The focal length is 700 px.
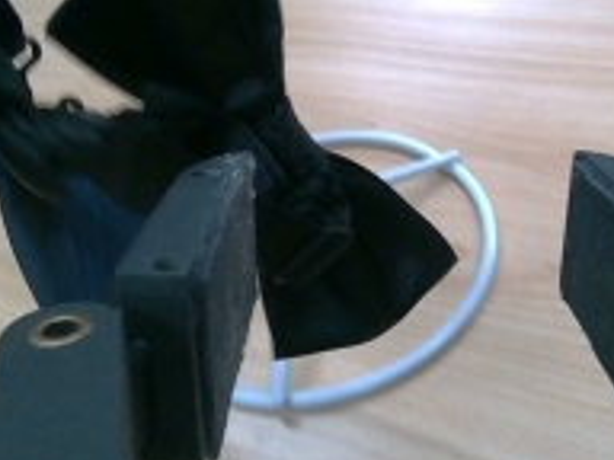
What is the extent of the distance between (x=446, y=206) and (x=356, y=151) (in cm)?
5.7

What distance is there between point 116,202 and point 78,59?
0.031 meters

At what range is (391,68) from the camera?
350mm

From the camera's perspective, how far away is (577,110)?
0.956 feet

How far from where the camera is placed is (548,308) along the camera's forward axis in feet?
0.748

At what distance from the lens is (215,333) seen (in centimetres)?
7.8

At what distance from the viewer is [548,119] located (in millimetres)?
292

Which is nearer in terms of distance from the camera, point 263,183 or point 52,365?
point 52,365

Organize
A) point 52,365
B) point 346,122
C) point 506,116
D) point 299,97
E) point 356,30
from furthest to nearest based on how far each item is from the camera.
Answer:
point 356,30
point 299,97
point 346,122
point 506,116
point 52,365

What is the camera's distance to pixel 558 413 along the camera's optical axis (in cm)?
20.3

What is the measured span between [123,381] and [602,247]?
0.060m

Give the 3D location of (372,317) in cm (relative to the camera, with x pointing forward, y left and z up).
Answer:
(15.5, -1.5, -1.9)

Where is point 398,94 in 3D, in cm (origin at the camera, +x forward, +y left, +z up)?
(33.2, -4.5, 6.6)

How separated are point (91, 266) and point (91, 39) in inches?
1.72

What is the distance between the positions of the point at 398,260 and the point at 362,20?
0.273 m

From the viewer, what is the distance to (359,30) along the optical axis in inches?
15.17

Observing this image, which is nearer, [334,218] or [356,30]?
[334,218]

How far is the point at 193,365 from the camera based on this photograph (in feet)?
0.241

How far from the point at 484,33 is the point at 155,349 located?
0.319 metres

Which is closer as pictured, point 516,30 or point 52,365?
point 52,365

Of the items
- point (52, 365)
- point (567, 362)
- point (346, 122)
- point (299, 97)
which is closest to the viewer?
point (52, 365)

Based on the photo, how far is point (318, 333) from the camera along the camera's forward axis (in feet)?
0.509

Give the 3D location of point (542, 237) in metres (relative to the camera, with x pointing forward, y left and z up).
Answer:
(0.248, -0.086, -0.003)
